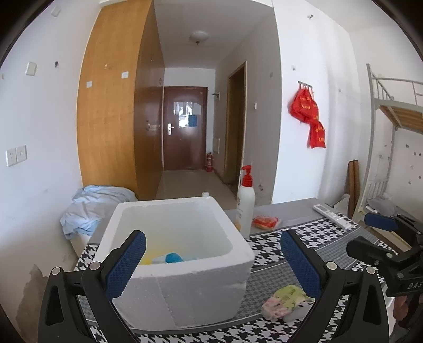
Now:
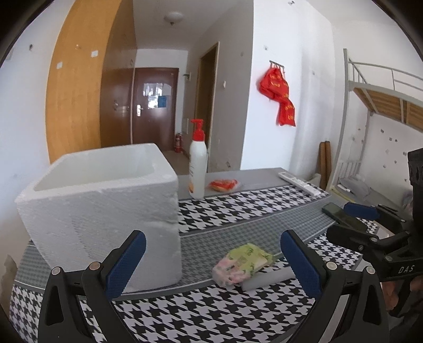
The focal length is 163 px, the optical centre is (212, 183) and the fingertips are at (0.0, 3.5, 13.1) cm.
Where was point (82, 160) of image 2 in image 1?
[142, 211]
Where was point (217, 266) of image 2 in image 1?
[266, 303]
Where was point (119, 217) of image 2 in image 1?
[205, 286]
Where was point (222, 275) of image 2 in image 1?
[269, 311]
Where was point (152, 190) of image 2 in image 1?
[237, 267]
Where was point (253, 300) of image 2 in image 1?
[291, 329]
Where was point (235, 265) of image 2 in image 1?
[280, 303]
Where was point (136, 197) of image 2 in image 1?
[222, 273]
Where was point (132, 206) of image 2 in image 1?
[218, 278]
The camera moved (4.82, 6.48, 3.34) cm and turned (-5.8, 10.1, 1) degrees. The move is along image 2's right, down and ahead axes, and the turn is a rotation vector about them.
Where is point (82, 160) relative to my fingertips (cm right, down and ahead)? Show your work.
Same point in image 1: (142, 211)
Lens distortion: too large to triangulate
Estimated depth ≈ 20.5 cm
Right of the camera ≈ -21.6 cm
Down from the camera ≈ -3.9 cm
From the fingertips = (right, down, depth) - fingertips = (-21.6, -3.9, 20.5) - (0.0, 3.5, 13.1) = (-21.6, -7.4, 7.4) cm
Between the fingers? no
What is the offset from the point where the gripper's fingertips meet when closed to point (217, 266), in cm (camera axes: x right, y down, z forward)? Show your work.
Same point in image 1: (266, 303)
Lens distortion: too large to triangulate
Estimated depth ≈ 21.2 cm
Right of the camera ≈ 0.7 cm
Down from the camera ≈ 11.8 cm
From the fingertips = (right, down, depth) - fingertips = (0.7, 11.8, 21.2) - (0.0, 3.5, 13.1) = (0.7, 8.3, 8.1) cm
Between the fingers? no
